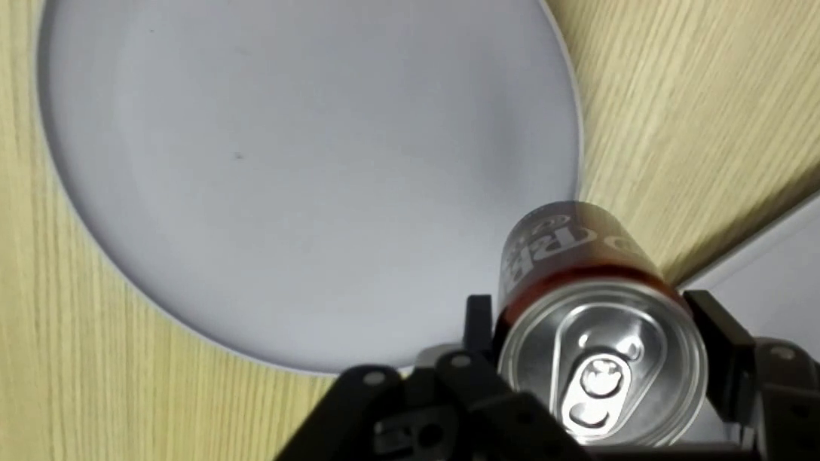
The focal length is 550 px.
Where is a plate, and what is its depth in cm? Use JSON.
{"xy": [301, 187], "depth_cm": 29.4}
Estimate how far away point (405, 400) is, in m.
0.117
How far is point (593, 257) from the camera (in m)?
0.151
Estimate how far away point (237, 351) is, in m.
0.328
